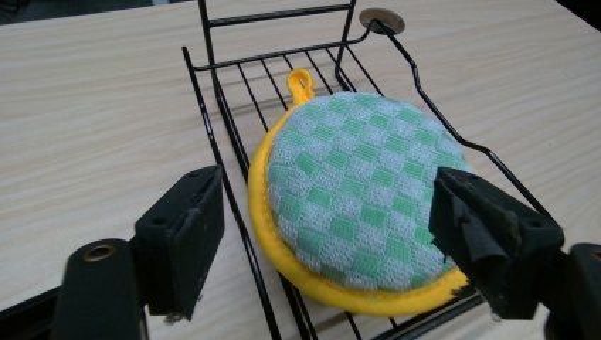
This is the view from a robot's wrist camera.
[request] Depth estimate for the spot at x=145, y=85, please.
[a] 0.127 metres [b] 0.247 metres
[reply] [b] 0.247 metres
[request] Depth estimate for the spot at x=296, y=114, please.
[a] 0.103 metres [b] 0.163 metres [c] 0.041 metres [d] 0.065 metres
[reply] [b] 0.163 metres
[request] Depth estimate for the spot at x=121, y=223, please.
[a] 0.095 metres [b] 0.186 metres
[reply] [b] 0.186 metres
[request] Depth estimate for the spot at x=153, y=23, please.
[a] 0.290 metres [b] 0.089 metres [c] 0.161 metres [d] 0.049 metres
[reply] [a] 0.290 metres
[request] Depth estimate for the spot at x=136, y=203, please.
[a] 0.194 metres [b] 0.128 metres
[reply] [a] 0.194 metres
